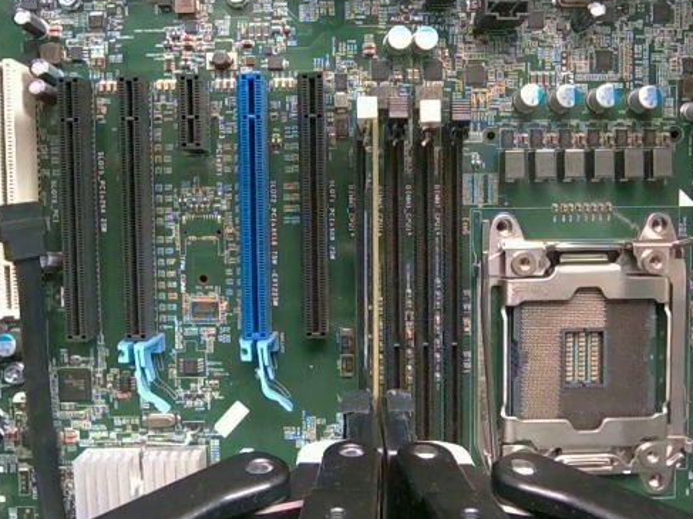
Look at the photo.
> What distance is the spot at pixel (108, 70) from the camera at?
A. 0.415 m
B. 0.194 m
B.
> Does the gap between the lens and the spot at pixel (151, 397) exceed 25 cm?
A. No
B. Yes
A.
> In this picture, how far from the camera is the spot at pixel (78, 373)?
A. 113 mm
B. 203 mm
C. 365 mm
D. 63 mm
B.
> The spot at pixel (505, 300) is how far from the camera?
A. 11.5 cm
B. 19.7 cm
B.
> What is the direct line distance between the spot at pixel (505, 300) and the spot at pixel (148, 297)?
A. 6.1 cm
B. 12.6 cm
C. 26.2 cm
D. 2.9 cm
B.
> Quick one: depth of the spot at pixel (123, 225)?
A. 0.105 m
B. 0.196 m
B.
